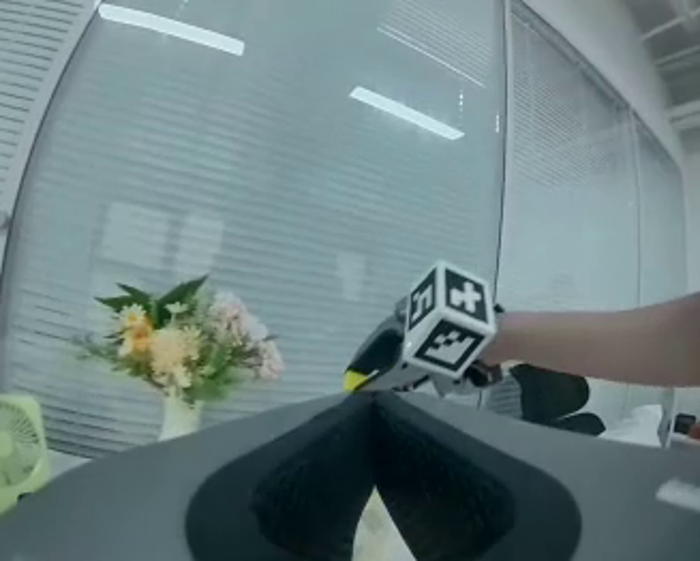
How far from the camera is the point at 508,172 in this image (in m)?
0.829

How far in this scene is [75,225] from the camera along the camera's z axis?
478 mm

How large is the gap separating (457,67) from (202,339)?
0.903 metres

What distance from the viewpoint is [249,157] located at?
58.7 centimetres

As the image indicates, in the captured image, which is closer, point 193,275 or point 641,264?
point 193,275

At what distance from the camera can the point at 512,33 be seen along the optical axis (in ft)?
2.803

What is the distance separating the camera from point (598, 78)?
3.613 ft

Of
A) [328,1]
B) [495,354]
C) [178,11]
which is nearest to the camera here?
[495,354]

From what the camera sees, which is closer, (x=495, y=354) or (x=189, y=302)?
(x=495, y=354)

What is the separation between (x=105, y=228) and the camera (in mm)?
502

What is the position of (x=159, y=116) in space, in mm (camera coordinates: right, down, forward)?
(-363, -294, 513)

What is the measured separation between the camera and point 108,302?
0.411 m

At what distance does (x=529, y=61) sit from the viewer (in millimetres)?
885

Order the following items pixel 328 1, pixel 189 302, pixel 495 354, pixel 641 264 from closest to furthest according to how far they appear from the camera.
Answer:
pixel 495 354
pixel 189 302
pixel 328 1
pixel 641 264

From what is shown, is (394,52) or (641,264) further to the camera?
(641,264)

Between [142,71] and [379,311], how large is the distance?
692 mm

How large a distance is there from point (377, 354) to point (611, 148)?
1499 mm

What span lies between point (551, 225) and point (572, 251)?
0.157m

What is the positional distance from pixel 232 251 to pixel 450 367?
453 mm

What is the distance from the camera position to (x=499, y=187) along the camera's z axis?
32.51 inches

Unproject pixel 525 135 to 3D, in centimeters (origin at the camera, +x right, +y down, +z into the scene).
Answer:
(55.2, -44.7, 86.2)

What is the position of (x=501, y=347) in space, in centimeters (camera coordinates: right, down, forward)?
(15.8, 7.4, 32.0)

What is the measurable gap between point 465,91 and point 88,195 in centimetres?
92.5
